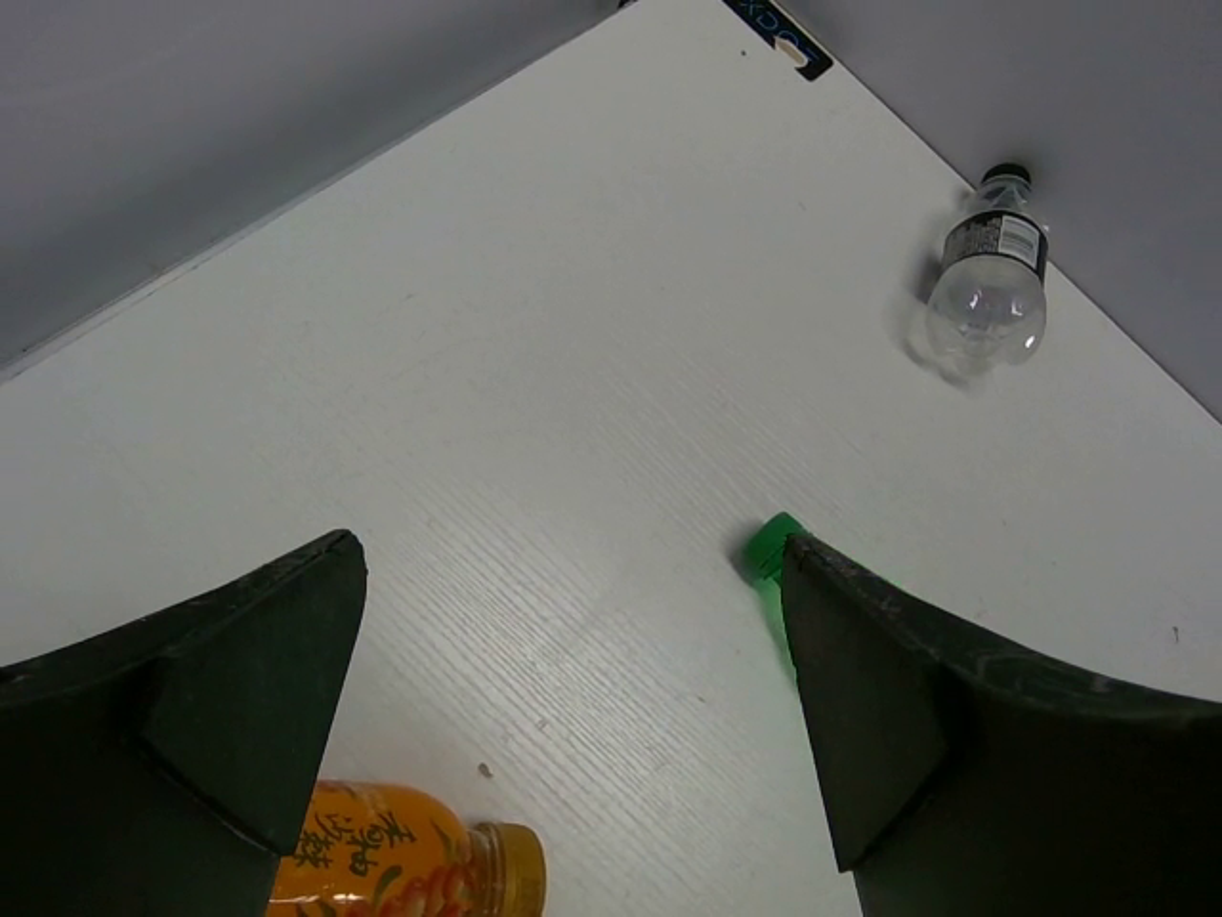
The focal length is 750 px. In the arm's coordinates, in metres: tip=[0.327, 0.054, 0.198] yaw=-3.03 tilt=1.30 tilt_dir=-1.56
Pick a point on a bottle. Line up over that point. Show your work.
Bottle: at (986, 316)
Spot straight below the gripper: (439, 669)
Error right in the image ~ 0.276 m
Error up in the image ~ 0.197 m
Image right, in the arm's axes = (cos(yaw), sin(yaw)) = (cos(-3.03), sin(-3.03)) = (-0.994, -0.111)
Image up, in the arm's axes = (-sin(yaw), cos(yaw)) = (0.111, -0.994)
Move = error right * image right + error up * image up = 0.276 * (-0.994, -0.111) + 0.197 * (0.111, -0.994) = (-0.252, -0.226) m
Target = tip + move = (0.327, 0.054) + (-0.252, -0.226) = (0.075, -0.172) m
Length of the move = sqrt((-0.252)**2 + (-0.226)**2) = 0.338 m
Lined up before the move (within 0.02 m)? 0.338 >= 0.02, so no
